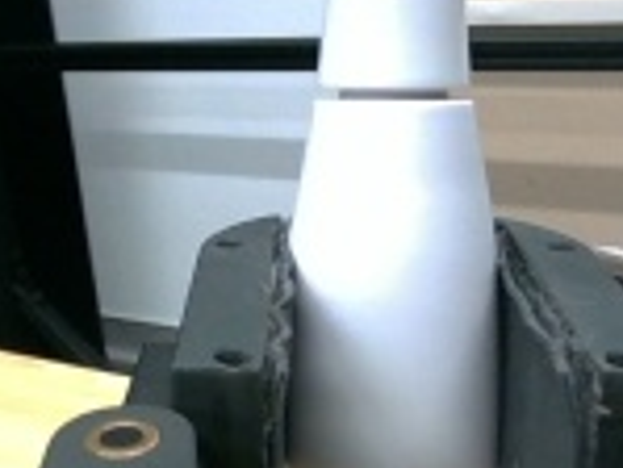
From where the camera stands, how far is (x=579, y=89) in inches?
51.80

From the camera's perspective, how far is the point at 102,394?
60.6 cm

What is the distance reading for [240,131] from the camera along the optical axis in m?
1.573

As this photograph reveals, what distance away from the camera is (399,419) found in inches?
3.68

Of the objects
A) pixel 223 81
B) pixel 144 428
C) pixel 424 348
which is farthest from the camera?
pixel 223 81

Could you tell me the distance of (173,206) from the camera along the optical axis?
1.691 meters

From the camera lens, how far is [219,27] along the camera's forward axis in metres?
1.511

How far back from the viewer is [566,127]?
53.07 inches

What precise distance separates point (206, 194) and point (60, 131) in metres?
0.278

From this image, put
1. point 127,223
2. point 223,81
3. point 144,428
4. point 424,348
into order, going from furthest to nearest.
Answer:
1. point 127,223
2. point 223,81
3. point 424,348
4. point 144,428

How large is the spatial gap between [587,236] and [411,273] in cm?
137.9

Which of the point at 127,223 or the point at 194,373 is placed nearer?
the point at 194,373

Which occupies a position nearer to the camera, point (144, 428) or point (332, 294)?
point (144, 428)

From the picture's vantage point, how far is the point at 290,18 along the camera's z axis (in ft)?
4.766

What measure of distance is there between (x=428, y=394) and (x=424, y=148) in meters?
0.025

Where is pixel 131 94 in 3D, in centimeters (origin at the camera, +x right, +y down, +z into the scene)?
(-32.4, -25.2, 163.9)

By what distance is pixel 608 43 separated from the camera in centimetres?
101.8

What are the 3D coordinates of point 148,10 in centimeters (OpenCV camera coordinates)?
(-28.0, -38.4, 156.1)

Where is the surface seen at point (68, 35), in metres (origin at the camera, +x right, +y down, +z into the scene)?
(-0.441, -0.361, 1.651)

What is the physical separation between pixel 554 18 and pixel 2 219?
3.159ft

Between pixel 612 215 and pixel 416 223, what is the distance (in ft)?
4.455

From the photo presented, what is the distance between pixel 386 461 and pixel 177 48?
1202 mm
